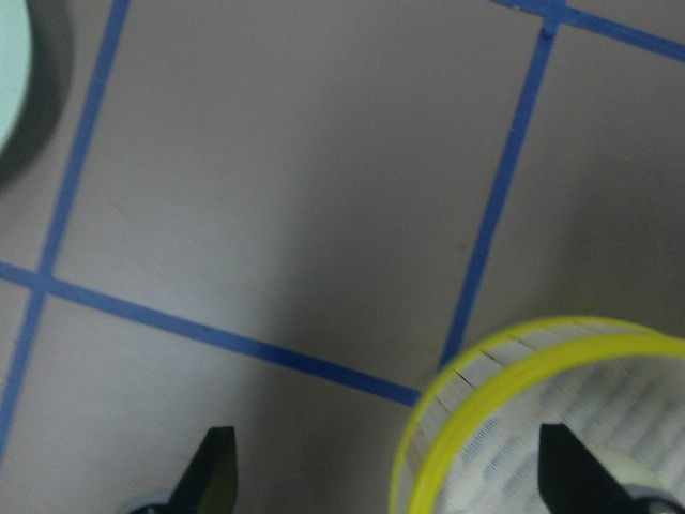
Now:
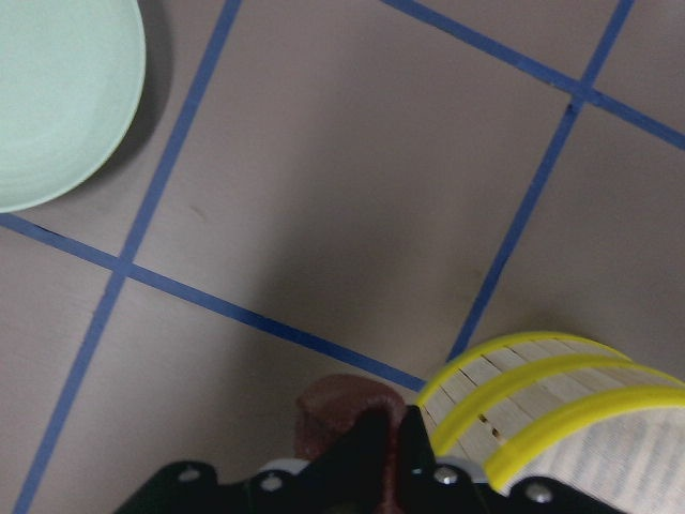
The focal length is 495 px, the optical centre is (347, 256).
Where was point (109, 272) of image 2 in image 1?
[26, 290]
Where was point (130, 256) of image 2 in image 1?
[48, 269]
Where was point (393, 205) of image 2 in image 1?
[348, 174]
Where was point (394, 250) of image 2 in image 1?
[356, 228]
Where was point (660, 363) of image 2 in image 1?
out of view
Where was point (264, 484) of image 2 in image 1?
on the gripper
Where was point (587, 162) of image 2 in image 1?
[579, 95]
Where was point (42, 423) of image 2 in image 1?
out of view
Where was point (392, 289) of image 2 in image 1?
[359, 276]
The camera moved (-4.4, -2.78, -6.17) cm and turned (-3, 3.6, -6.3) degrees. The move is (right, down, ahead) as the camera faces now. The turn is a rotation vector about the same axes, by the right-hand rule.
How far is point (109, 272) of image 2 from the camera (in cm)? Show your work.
Same point in image 1: (26, 290)
Lens distortion: small
With the camera's turn undone = (26, 290) rotated by (3, -3.6, 6.3) degrees = (-20, 226)
Disparity in x = -20 − 109 = -129 px
Pixels from centre = -20 − 347 = -367 px
Depth = (focal length × move right − pixels from centre × move ahead) ÷ disparity = (495 × (-4.4) − (-367) × (-6.17)) ÷ (-129) = (-2178 − 2264.39) ÷ (-129) = -4442.39 ÷ (-129) = 34.4 cm
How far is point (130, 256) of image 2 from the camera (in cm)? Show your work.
Same point in image 1: (48, 269)
Lens distortion: small
With the camera's turn undone = (48, 269) rotated by (3, -3.6, 6.3) degrees = (5, 207)
Disparity in x = 5 − 130 = -125 px
Pixels from centre = 5 − 347 = -342 px
Depth = (focal length × move right − pixels from centre × move ahead) ÷ disparity = (495 × (-4.4) − (-342) × (-6.17)) ÷ (-125) = (-2178 − 2110.14) ÷ (-125) = -4288.14 ÷ (-125) = 34.3 cm
